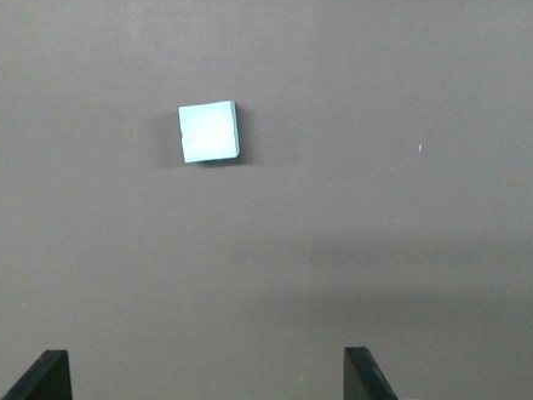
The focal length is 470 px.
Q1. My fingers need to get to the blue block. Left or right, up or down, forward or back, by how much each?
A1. left by 2.3 centimetres / up by 11.6 centimetres / forward by 36.9 centimetres

